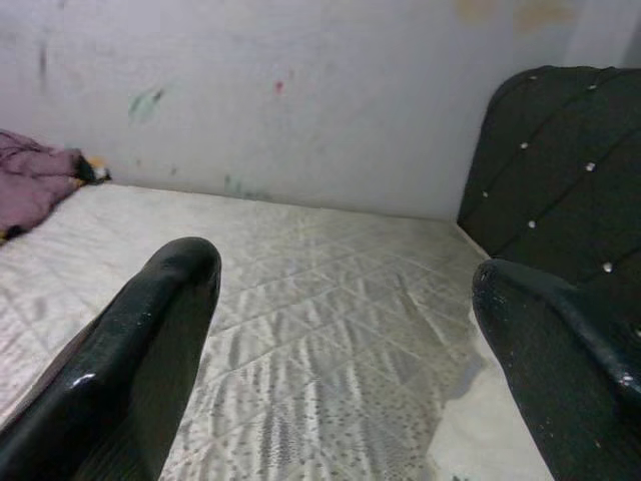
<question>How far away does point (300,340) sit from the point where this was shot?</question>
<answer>The depth is 0.756 metres.</answer>
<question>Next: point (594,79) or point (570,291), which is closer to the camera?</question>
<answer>Point (570,291), I think.</answer>
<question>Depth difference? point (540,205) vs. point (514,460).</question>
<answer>0.634 metres more distance.</answer>
